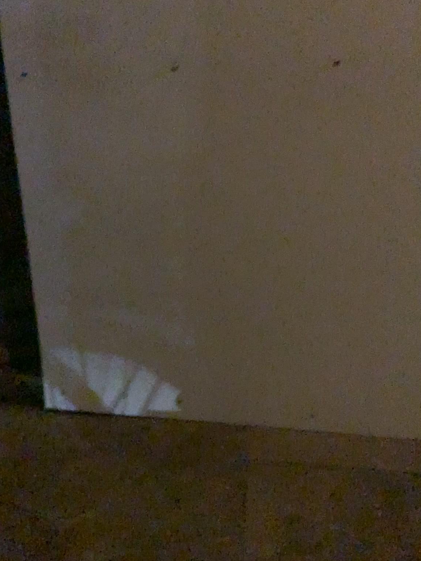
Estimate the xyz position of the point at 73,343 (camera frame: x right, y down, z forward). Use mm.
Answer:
(-434, 199, 1888)

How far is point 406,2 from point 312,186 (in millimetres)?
493

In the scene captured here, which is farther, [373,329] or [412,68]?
[373,329]

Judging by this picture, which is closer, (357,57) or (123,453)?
(357,57)

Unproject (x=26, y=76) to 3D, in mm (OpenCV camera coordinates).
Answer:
(-483, -537, 1536)

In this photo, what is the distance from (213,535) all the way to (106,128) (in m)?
1.09

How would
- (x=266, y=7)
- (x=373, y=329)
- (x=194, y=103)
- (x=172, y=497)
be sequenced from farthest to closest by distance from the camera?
(x=373, y=329), (x=172, y=497), (x=194, y=103), (x=266, y=7)

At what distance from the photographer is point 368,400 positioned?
183 cm

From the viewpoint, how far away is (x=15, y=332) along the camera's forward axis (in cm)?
201

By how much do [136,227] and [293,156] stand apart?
486 mm

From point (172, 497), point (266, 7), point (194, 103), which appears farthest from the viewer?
point (172, 497)

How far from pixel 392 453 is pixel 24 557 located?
1.05 m

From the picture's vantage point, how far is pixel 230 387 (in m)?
1.88

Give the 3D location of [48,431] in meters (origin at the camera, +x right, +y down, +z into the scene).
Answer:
(-0.51, 0.47, 1.87)

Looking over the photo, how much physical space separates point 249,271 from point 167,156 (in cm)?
40

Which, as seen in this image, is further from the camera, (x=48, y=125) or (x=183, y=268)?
(x=183, y=268)

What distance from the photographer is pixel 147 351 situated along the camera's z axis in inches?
73.3

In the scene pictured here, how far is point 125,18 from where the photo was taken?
1439mm

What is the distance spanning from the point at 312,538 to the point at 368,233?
2.63 feet

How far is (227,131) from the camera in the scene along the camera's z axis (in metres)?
1.54

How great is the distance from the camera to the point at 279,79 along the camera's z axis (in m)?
1.46

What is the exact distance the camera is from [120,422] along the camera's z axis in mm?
1906

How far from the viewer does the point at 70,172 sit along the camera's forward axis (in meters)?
1.64
